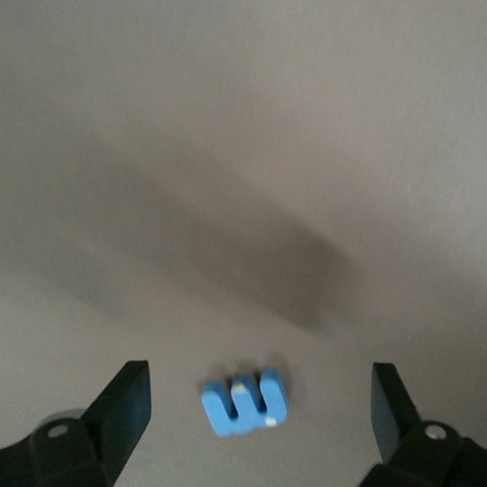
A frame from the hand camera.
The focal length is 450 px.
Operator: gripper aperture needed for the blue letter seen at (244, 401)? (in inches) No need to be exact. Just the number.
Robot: 1
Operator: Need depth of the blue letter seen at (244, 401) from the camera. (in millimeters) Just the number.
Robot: 196
